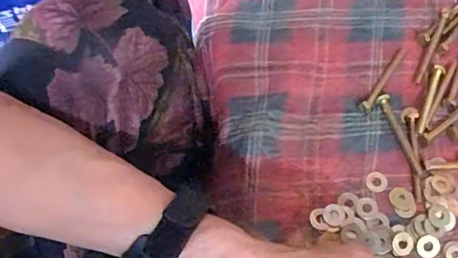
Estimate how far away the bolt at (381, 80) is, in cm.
46.9
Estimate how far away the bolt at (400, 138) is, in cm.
44.5
